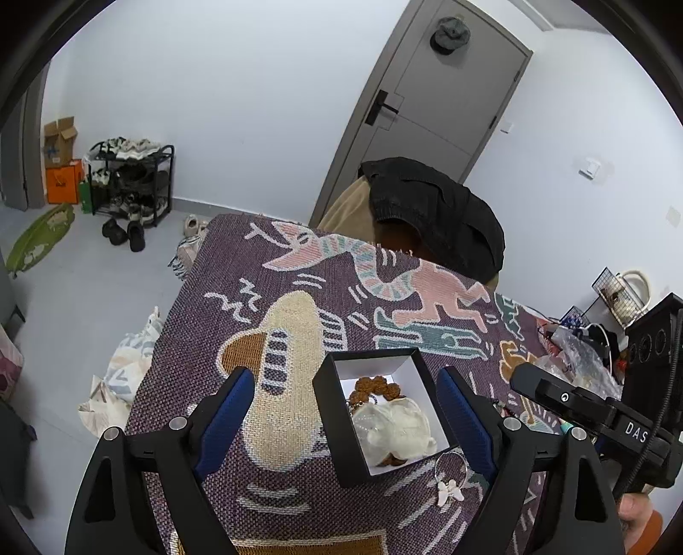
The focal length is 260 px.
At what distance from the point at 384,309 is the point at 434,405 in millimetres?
180

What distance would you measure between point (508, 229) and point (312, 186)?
119.6 centimetres

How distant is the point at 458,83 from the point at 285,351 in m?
1.760

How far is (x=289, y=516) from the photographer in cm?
15.6

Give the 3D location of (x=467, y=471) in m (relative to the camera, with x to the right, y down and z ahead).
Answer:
(0.146, 0.206, 0.236)

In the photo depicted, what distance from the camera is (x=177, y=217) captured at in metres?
1.475

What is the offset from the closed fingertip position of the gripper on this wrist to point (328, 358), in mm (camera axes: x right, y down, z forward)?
(-13, 19, 94)

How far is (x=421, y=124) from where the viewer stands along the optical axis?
130.2cm

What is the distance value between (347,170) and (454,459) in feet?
5.238

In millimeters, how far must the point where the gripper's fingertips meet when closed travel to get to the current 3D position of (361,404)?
132

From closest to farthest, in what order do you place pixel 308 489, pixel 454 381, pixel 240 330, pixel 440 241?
1. pixel 454 381
2. pixel 308 489
3. pixel 240 330
4. pixel 440 241

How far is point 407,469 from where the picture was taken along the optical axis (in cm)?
22.2

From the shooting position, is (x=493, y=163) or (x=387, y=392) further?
(x=493, y=163)

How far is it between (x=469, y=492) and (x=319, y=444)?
0.625 ft

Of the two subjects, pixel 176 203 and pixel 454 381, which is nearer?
pixel 454 381

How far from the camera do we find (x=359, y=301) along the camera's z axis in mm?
384

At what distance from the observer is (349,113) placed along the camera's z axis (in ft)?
4.097

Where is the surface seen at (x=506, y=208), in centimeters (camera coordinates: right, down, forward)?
(90.7, -49.7, 120.8)

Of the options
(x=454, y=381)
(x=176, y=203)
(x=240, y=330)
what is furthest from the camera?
(x=176, y=203)

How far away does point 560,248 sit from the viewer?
860 millimetres

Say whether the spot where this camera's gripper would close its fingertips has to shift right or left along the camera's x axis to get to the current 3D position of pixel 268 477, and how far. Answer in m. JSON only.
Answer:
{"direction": "left", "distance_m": 0.063}

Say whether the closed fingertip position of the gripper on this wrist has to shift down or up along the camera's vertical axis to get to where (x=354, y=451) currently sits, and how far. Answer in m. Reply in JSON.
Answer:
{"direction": "down", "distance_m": 0.083}

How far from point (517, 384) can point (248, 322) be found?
0.265 meters

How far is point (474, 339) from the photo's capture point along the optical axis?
1.403 feet

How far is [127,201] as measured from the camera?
1.165 m

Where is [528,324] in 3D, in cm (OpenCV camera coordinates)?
(47.2, 7.1, 55.1)

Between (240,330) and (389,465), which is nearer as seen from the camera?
(389,465)
